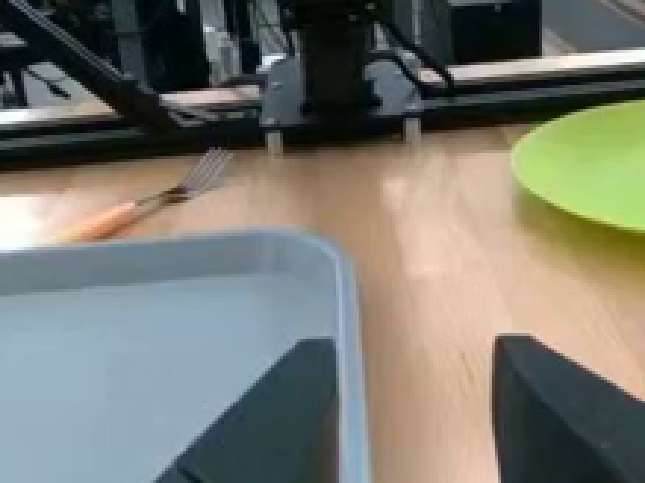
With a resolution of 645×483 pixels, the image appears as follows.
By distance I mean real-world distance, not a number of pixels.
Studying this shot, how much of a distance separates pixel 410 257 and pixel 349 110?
0.754 ft

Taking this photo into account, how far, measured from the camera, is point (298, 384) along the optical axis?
91mm

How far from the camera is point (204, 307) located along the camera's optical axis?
0.514 meters

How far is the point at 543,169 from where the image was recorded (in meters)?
0.620

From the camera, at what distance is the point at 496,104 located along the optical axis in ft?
2.445

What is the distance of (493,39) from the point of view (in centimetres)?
255.4

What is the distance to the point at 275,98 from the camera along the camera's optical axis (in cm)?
77.7

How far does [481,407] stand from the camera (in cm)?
40.7

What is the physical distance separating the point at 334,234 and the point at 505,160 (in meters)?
0.154

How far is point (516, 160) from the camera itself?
621 mm

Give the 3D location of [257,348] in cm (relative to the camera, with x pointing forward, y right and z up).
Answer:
(46.8, -3.1, -5.2)

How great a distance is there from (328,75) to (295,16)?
5.1cm

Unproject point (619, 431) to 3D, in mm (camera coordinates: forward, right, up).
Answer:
(81, 25, -16)

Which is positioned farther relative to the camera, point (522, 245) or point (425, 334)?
point (522, 245)

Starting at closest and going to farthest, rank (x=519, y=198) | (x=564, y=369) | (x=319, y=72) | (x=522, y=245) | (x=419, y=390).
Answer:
(x=564, y=369) → (x=419, y=390) → (x=522, y=245) → (x=519, y=198) → (x=319, y=72)

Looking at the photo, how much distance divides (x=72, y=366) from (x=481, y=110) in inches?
15.79

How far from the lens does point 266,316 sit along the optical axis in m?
0.499

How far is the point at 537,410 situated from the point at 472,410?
323 mm

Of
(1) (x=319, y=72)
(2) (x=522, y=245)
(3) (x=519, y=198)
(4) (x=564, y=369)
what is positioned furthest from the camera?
(1) (x=319, y=72)

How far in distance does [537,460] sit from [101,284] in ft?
1.592

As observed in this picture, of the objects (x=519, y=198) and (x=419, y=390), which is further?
(x=519, y=198)

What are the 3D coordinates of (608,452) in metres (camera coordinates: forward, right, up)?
(0.077, 0.023, -0.017)
